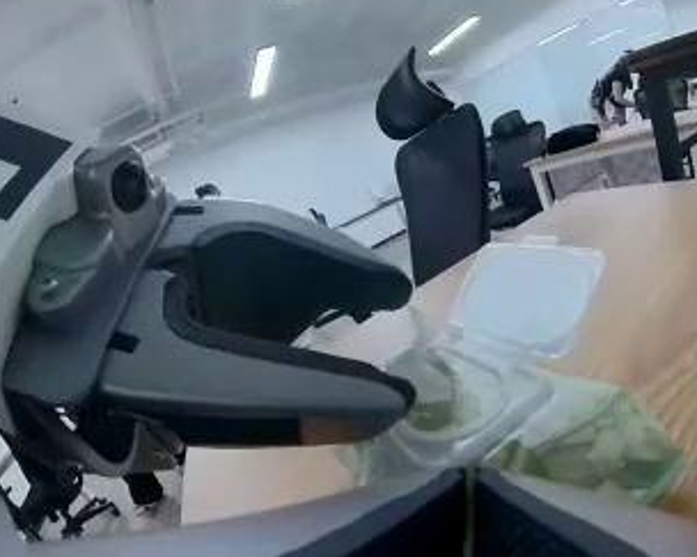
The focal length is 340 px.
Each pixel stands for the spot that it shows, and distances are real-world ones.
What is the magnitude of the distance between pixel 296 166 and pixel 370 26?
99.39 inches

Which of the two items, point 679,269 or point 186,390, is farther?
point 679,269

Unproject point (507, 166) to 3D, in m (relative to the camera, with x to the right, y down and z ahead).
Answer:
(1.155, -0.882, 2.375)

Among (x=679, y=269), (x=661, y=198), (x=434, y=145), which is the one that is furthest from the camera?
(x=434, y=145)

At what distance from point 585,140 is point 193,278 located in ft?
6.590

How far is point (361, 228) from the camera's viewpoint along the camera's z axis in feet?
19.109

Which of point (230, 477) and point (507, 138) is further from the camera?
point (507, 138)

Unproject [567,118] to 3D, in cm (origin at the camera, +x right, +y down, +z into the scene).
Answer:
(317.6, -259.6, 436.4)

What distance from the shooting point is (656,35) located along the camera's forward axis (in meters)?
2.766

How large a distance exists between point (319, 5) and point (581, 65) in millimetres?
3734

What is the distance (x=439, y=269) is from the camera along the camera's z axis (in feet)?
3.066

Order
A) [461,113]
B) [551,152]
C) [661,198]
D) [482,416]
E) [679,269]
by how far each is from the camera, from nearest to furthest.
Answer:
[482,416] < [679,269] < [661,198] < [461,113] < [551,152]

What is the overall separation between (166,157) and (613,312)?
6469 millimetres

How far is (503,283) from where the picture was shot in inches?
6.86

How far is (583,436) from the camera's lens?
0.302 ft

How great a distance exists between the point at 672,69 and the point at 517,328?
2.488ft

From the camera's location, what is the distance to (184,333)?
10.2cm

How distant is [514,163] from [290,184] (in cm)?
415.5

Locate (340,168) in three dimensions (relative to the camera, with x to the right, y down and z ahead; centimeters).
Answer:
(-18.6, -185.3, 593.9)

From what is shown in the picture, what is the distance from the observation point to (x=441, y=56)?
224.91 inches

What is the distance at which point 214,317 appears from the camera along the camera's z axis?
0.165m

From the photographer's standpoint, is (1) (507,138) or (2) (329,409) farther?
(1) (507,138)

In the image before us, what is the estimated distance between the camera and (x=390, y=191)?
525.3 centimetres
